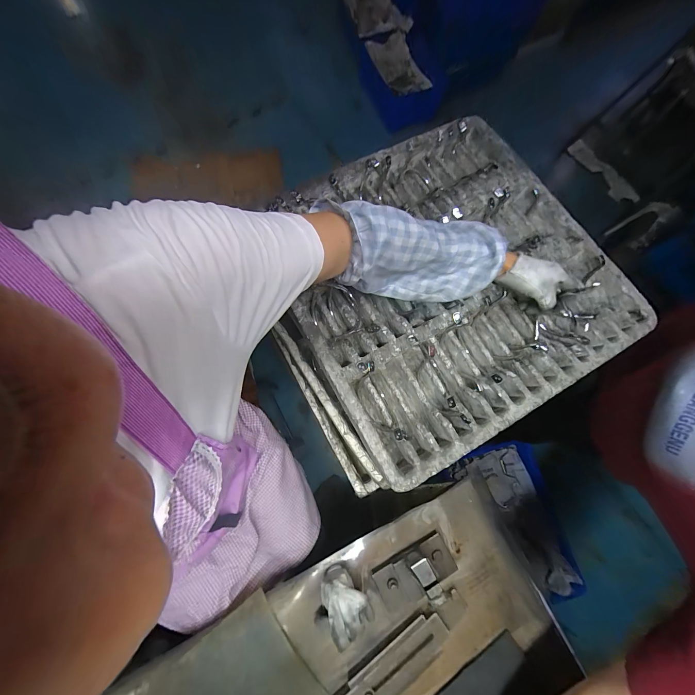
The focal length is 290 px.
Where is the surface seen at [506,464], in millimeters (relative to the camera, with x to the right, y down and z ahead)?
(625, 459, 1153)

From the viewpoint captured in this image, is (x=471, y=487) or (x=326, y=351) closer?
(x=326, y=351)

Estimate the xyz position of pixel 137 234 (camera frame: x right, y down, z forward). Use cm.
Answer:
(-12.1, -6.5, 16.8)

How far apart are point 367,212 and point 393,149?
33.5 cm

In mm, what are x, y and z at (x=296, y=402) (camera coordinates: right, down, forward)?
(-230, 247, 1316)

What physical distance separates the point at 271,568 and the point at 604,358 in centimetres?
70.5

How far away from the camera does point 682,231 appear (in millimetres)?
1123

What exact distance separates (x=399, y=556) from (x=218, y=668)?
1.108 feet

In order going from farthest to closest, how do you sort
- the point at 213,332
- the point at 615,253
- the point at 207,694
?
the point at 615,253, the point at 207,694, the point at 213,332

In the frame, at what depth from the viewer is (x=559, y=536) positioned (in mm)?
1050

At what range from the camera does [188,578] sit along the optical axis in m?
0.52

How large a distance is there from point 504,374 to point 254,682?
0.64 meters

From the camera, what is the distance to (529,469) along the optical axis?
1.14 m

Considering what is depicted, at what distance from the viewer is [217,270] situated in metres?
0.20

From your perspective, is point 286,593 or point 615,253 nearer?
point 286,593

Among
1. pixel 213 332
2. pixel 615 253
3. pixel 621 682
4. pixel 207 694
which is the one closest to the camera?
pixel 213 332

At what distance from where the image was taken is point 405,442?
1.420 ft

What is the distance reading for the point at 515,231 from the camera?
1.880 ft

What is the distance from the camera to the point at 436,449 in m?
0.43

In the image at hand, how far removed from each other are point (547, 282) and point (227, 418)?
467 mm

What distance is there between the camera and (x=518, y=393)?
1.508 ft

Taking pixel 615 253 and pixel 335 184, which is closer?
pixel 335 184

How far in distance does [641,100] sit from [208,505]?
290.4 cm
